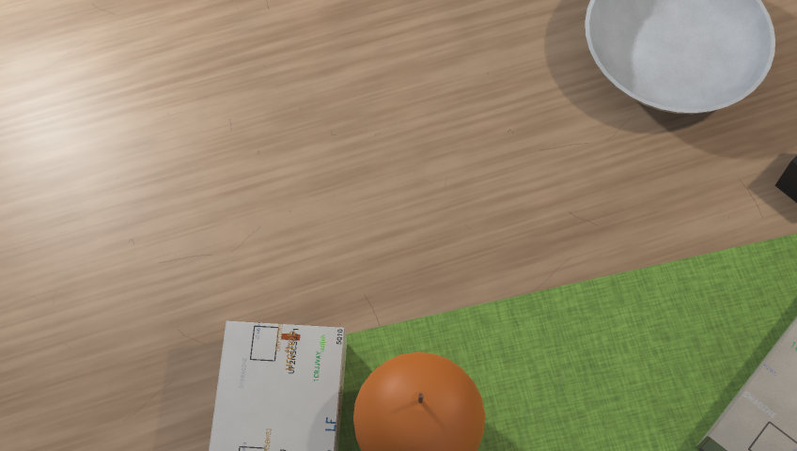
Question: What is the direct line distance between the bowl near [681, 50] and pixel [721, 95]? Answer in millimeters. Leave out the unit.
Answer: 48

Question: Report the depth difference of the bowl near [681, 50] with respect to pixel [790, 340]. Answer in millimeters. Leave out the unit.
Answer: 122

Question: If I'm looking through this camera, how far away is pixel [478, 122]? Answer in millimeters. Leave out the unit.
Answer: 768

